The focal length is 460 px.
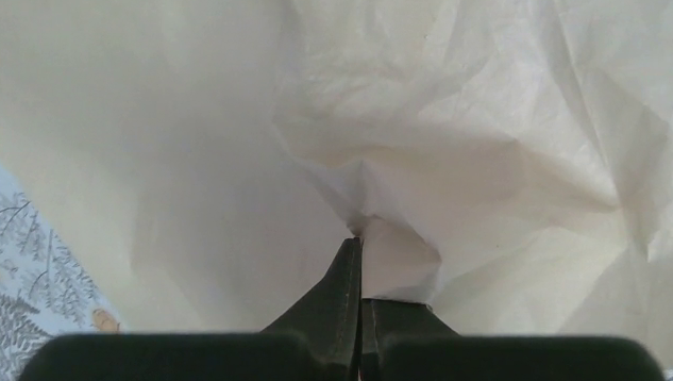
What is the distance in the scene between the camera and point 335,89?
15.0cm

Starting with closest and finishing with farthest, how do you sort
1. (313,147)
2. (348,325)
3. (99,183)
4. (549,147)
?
(348,325), (549,147), (313,147), (99,183)

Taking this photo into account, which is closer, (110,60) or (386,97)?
(386,97)

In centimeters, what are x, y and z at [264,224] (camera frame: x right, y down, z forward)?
(-2.9, 1.4, 19.1)

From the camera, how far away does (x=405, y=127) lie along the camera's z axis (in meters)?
0.147

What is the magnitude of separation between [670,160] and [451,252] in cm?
6.8

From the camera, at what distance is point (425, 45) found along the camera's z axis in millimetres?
135

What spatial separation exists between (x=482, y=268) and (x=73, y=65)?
0.176 m

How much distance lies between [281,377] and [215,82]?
15.1cm

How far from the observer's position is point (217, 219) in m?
0.198

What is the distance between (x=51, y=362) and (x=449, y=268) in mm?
125

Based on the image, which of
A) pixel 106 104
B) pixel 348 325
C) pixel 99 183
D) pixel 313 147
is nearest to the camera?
pixel 348 325

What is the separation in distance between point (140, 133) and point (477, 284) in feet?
0.475

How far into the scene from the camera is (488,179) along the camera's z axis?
14.3 centimetres

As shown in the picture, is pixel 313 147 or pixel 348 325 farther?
pixel 313 147

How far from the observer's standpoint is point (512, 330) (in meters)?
0.157

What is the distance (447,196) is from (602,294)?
0.205 ft

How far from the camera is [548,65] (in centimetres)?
12.5

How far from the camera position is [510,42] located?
0.126 meters

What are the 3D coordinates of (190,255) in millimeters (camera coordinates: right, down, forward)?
(-66, 30, 213)

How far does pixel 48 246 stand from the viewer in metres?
0.249

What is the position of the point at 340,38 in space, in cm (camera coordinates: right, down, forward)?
(0.2, -4.8, 14.4)

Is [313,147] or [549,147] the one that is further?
[313,147]
